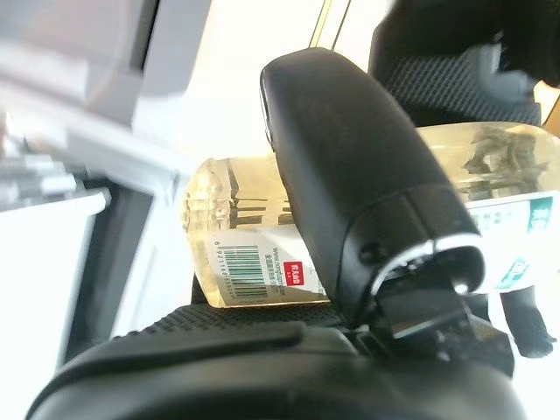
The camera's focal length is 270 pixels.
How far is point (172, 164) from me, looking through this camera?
Estimated at 260 mm.
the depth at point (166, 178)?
Somewhere near 259 mm.
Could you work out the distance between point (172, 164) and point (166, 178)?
Straight line: 15 mm.
